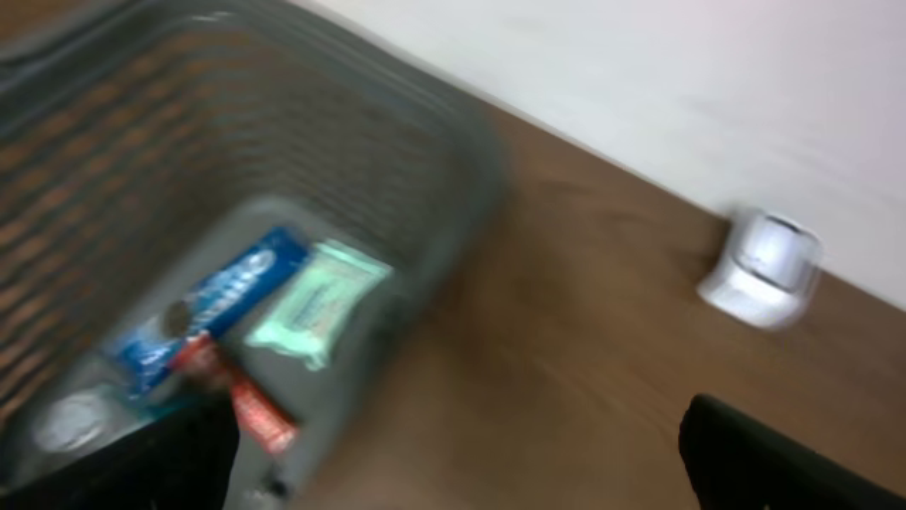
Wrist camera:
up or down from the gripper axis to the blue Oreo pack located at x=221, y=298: Down.
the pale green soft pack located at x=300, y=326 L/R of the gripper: Left.
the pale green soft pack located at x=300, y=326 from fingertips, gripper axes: 15 cm to the left, 19 cm down and 30 cm forward.
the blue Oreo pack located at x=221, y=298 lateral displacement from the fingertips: 23 cm to the left.
